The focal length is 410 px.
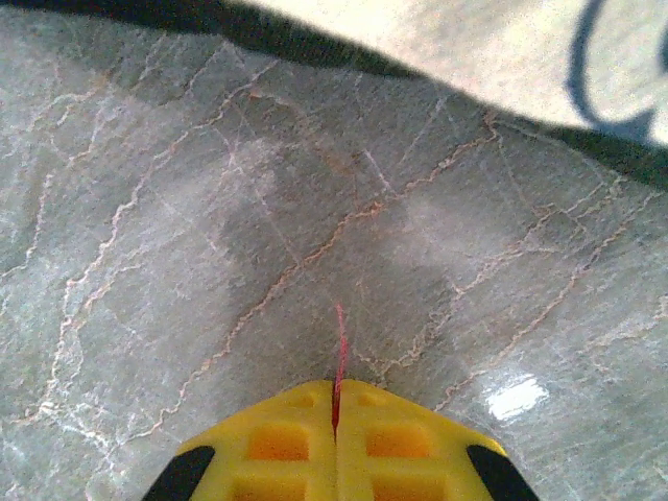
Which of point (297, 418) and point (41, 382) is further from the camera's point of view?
point (41, 382)

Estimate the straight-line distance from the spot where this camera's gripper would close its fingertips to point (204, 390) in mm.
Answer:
32

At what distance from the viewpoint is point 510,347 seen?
0.093m

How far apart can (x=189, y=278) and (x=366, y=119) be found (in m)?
0.052

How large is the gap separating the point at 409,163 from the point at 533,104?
28mm

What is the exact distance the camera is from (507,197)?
0.287 feet

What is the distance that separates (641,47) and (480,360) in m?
0.074

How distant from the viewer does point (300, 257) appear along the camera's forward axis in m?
0.090

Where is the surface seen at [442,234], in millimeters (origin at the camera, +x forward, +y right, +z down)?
(89, 23, -3)

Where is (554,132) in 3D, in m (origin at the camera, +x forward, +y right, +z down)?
(0.085, 0.046, -0.024)

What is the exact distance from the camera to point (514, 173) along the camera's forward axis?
0.087 meters

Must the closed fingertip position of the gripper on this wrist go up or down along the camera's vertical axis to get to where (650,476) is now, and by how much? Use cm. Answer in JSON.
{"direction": "down", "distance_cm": 2.1}

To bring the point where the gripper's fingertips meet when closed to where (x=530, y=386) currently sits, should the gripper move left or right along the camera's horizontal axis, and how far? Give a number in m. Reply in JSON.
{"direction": "right", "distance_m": 0.045}

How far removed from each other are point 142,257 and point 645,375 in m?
0.118

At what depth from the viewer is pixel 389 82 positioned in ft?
0.274

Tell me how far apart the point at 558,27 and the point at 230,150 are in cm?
7.2

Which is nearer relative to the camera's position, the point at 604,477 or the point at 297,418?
the point at 297,418

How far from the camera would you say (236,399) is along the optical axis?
0.311 feet

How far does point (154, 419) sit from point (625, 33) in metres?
0.132

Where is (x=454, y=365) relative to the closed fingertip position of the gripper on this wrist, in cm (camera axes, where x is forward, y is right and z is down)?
(0.0, 2.6, -0.8)

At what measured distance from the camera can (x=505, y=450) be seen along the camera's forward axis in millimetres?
97

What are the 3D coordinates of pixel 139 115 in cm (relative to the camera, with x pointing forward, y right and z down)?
(8.5, -4.2, -2.8)

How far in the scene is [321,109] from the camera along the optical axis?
3.33 inches

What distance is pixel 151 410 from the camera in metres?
0.095
